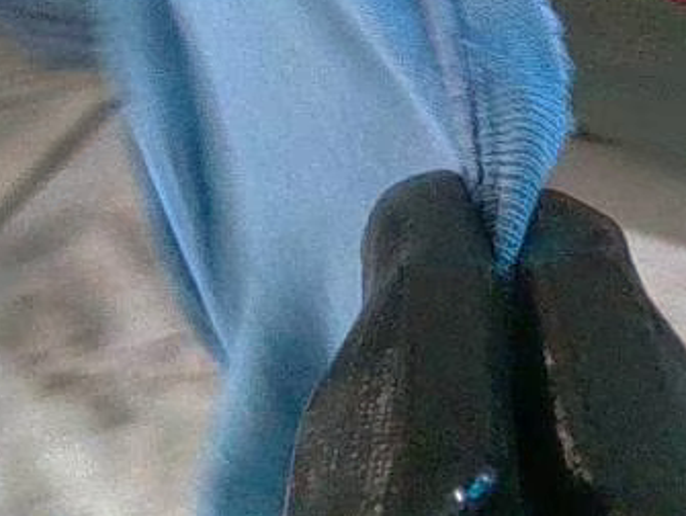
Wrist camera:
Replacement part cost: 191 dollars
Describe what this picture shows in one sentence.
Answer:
Two dark gripper fingers are pinching the edge of a piece of blue fabric above a pale, wrinkled cloth surface.
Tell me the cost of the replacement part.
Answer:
The replacement part costs 191 dollars.
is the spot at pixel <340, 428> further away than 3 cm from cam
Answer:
Yes.
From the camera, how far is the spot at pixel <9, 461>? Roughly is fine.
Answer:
Approximately 102 cm.
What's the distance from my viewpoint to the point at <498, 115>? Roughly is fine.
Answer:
Approximately 8 cm.
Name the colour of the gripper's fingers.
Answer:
Black or very dark grey
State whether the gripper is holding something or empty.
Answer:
The gripper is holding something between its fingers.
